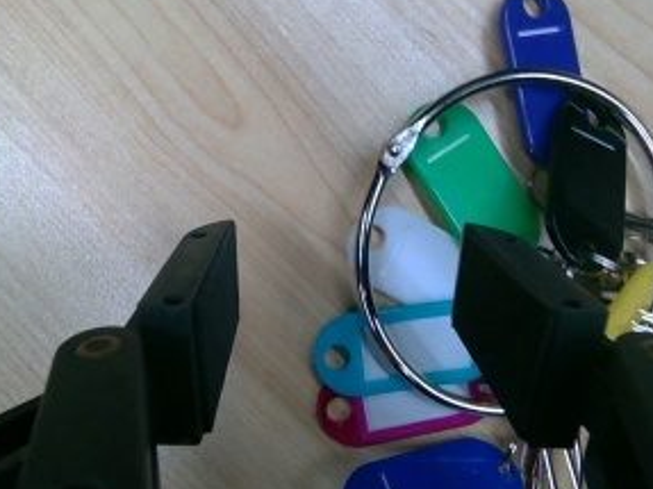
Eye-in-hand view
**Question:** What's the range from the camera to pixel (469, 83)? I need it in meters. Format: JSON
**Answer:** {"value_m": 0.120}

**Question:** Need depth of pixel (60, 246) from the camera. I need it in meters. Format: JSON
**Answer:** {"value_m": 0.122}

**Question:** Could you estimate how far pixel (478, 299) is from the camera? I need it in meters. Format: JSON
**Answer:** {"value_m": 0.091}

